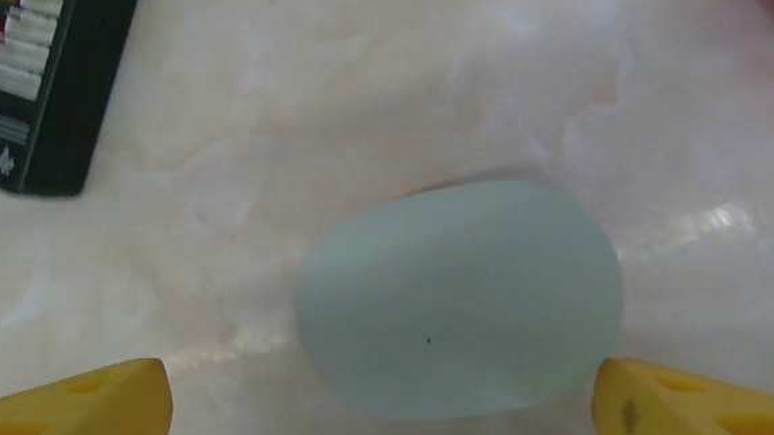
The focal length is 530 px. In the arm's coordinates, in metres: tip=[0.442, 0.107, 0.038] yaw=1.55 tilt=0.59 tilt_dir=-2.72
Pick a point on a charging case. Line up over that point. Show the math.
Charging case: at (459, 298)
Going straight down, the gripper lands at: (386, 381)
Offset right in the image ≈ 0.014 m
Offset up in the image ≈ 0.015 m
Image right, in the arm's axes = (cos(yaw), sin(yaw)) = (cos(1.55), sin(1.55)) = (0.021, 1.000)
Image up, in the arm's axes = (-sin(yaw), cos(yaw)) = (-1.000, 0.021)
Move = offset right · image right + offset up · image up = 0.014 · (0.021, 1.000) + 0.015 · (-1.000, 0.021) = (-0.015, 0.014) m
New position = tip + move = (0.442, 0.107) + (-0.015, 0.014) = (0.427, 0.121) m
Distance to move = √((-0.015)² + 0.014²) = 0.021 m
Already lined up (within 0.02 m)? 0.021 ≥ 0.02, so no
